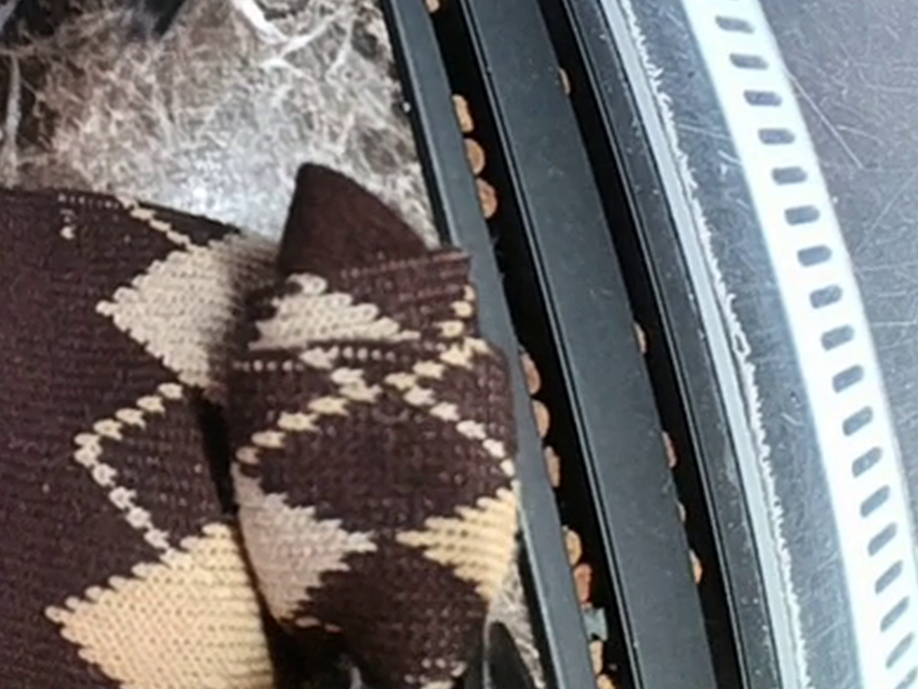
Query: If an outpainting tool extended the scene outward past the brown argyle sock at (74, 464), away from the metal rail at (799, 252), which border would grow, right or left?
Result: left
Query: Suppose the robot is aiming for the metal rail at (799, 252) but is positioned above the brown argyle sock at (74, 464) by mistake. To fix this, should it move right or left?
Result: right
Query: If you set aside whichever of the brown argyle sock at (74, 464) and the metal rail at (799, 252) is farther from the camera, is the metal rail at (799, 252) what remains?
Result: no
